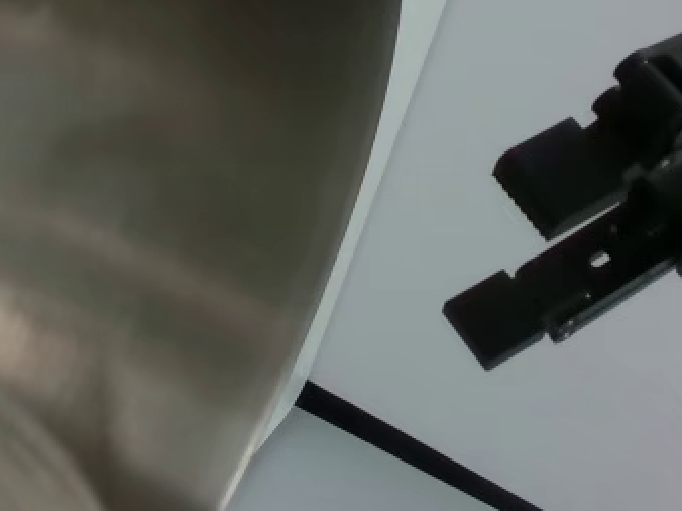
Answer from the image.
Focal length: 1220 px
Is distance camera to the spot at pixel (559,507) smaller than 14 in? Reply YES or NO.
NO

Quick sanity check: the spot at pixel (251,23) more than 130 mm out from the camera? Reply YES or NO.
YES

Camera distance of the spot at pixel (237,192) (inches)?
11

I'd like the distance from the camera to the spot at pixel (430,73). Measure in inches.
28

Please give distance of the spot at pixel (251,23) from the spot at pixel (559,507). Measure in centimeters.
62

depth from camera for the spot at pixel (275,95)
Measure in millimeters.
250

